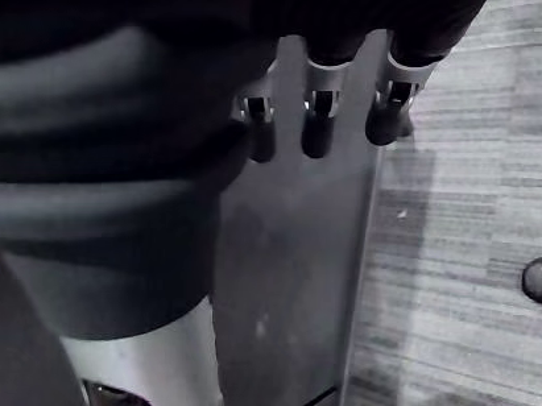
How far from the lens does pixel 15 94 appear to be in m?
0.043

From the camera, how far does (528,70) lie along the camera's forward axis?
59.8 centimetres

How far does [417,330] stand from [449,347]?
0.048 meters

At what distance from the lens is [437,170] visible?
0.632m

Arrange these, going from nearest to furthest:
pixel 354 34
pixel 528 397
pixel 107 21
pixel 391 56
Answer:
1. pixel 107 21
2. pixel 354 34
3. pixel 391 56
4. pixel 528 397

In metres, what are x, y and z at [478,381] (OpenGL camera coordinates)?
(0.291, -0.251, -0.546)

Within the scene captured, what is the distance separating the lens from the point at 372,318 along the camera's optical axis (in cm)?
63.8

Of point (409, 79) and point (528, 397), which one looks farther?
point (528, 397)

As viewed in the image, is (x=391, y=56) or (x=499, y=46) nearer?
(x=391, y=56)

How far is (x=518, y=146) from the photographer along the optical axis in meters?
0.584

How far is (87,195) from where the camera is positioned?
0.164 feet

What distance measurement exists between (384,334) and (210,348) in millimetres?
610

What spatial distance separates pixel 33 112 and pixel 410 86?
12.1 cm

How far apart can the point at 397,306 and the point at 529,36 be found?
0.445m

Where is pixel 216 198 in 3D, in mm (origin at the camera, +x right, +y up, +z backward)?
(-8, 1, -63)

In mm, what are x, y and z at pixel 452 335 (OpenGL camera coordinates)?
(267, -194, -573)

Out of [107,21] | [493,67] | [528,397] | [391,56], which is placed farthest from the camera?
[493,67]

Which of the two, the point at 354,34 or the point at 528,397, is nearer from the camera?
the point at 354,34

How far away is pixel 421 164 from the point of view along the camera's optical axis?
25.46 inches

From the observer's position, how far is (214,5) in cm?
4.5

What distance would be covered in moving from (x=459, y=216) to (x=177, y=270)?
0.617m

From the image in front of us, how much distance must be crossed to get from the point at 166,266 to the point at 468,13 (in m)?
0.076

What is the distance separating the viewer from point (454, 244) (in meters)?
0.596
